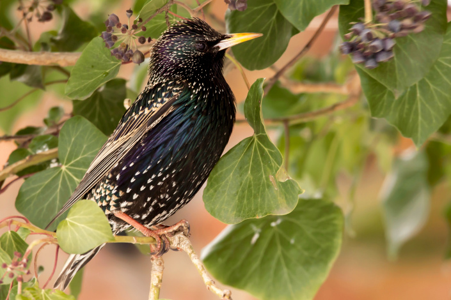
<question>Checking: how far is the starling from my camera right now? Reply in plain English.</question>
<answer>About 422 millimetres.</answer>
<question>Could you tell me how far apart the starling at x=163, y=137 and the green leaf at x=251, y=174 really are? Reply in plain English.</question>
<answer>About 56 millimetres apart.</answer>
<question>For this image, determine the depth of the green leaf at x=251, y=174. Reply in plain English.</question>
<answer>Estimated at 411 millimetres.</answer>
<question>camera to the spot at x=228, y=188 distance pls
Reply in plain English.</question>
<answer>Its depth is about 413 millimetres.</answer>
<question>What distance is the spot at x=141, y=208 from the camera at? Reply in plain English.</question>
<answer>The camera is 442 millimetres from the spot at x=141, y=208.</answer>
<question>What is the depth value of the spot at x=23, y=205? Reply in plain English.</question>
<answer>Its depth is about 449 millimetres.</answer>
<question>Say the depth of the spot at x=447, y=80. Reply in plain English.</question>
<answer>Close to 426 millimetres.</answer>
